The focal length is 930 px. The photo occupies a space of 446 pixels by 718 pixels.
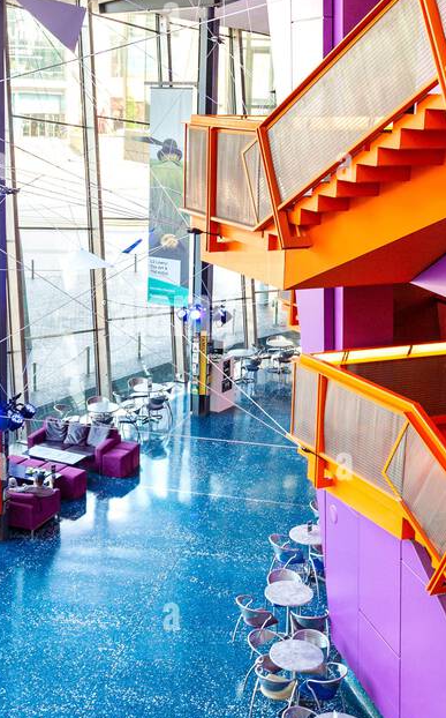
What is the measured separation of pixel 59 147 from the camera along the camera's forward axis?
1679 centimetres

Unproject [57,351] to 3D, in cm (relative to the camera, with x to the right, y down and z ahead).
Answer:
(-319, -14, 1773)

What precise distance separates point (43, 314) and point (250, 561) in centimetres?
689

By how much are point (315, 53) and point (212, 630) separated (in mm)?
6221

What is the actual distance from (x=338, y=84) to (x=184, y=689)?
6174 mm

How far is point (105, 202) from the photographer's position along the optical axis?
18039 millimetres

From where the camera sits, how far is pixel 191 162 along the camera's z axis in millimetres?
9023

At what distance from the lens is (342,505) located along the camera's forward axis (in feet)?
32.3

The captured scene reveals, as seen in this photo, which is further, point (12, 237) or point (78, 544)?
point (12, 237)

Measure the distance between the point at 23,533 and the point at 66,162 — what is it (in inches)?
285

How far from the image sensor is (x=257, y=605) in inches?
431

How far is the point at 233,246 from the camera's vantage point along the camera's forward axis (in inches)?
334

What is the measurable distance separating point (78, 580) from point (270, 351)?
36.0 ft

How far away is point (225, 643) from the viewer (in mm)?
10170

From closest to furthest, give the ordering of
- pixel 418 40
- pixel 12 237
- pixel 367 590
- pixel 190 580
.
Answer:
pixel 418 40 → pixel 367 590 → pixel 190 580 → pixel 12 237

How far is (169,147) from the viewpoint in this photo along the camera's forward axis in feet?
50.2

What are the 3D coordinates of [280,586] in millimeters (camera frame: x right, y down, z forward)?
(608, 2436, 10008)

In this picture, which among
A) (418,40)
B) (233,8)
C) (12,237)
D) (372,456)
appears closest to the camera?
(418,40)

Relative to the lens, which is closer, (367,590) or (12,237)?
(367,590)

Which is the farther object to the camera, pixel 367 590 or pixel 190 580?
pixel 190 580

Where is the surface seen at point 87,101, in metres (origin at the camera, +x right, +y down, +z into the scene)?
(-2.52, -4.76, 17.20)

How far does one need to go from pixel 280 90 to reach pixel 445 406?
384 cm

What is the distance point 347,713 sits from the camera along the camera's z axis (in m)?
8.99
